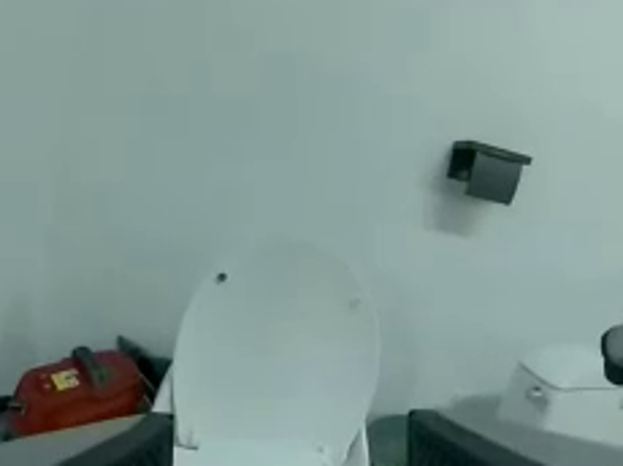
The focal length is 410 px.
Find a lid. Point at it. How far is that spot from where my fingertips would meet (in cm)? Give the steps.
Where the fingertips would meet: at (325, 404), depth ≈ 11.0 cm
Lid: at (277, 337), depth ≈ 74.2 cm
Forward = object depth − fingertip depth = 74.2 − 11.0 = 63.2 cm
Right of the fingertips ≈ -4.6 cm
Down from the fingertips ≈ 17.3 cm
Distance = √(forward² + right² + down²) = √(63.2² + (-4.6)² + 17.3²) = 65.7 cm
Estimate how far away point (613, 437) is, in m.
0.800
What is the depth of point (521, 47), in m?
1.003
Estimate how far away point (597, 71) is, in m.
1.012
